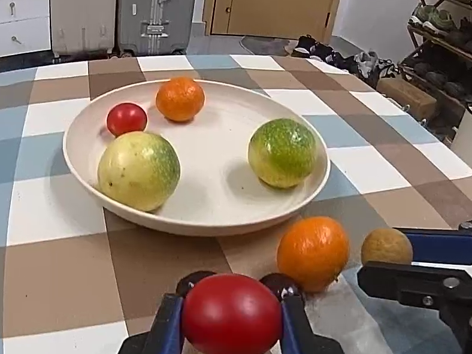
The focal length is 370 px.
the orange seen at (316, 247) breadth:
0.039 meters
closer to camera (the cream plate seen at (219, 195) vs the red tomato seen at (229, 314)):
the red tomato
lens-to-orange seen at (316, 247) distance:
0.200 meters
